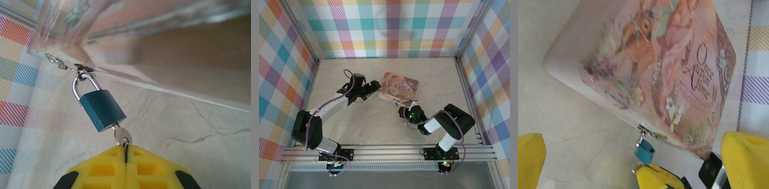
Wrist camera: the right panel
Input: Tell me the along-axis distance from the gripper's tips to the pink tin at x=665, y=44. [m] Just the number.
Output: 0.118
Input: Am I to the right of the pink tin at x=665, y=44, meaning I should slide left? Answer yes or no.
Output: no
